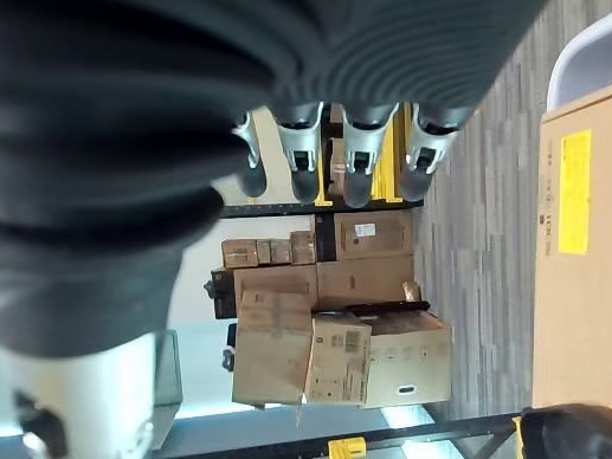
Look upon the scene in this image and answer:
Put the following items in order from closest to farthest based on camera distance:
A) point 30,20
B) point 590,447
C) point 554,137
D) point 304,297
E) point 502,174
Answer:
point 30,20, point 590,447, point 554,137, point 502,174, point 304,297

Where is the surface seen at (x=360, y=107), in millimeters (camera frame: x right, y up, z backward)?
(18, 41, -127)

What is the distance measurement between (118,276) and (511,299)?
140.6 cm

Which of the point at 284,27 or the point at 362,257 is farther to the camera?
the point at 362,257

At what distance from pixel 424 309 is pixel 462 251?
467 millimetres

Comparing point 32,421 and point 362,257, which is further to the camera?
point 362,257

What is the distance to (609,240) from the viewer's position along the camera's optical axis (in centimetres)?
32.7

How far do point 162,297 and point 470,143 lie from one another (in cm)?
156.2

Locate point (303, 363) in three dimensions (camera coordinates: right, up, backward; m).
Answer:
(-0.012, -0.548, -1.493)

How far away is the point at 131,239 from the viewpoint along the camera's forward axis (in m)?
0.068

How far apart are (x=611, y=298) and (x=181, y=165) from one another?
39.5cm

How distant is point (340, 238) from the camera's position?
186.2 cm

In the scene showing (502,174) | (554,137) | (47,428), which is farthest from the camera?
(502,174)

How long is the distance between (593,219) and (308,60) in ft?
1.229

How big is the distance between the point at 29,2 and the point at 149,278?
4.6cm

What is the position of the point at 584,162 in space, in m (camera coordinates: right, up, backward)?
(0.260, 0.062, -0.354)

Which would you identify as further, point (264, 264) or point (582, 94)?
point (264, 264)

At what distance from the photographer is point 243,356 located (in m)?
1.494

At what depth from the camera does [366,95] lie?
0.333 feet

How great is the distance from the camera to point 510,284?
4.117 feet

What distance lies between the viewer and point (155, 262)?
0.232ft

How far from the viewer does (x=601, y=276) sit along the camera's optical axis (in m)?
0.333

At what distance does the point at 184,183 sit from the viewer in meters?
0.067
